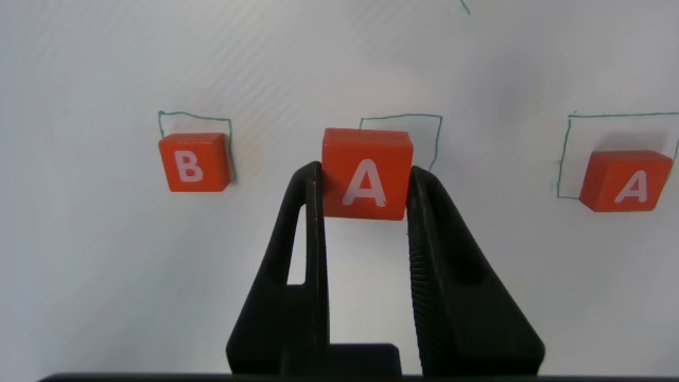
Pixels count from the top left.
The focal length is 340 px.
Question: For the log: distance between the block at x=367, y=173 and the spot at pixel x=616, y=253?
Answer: approx. 0.188 m

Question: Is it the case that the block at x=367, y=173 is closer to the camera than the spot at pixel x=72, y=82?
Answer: yes

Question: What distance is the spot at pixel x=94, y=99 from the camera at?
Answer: approx. 0.181 m

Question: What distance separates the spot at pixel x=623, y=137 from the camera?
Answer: approx. 0.176 m

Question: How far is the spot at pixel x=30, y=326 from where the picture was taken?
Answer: approx. 0.255 m

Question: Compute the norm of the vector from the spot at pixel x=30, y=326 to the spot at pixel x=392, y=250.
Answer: approx. 0.275 m

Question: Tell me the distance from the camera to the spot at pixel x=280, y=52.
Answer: approx. 0.167 m

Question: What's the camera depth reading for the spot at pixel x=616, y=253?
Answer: approx. 0.205 m

